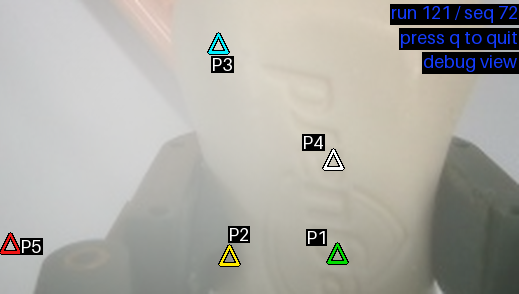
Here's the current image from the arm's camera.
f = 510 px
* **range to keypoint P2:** 9 cm.
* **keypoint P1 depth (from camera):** 8 cm.
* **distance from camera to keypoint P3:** 8 cm.
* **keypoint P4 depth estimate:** 8 cm.
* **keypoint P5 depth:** 16 cm.
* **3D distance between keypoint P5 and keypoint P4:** 13 cm.
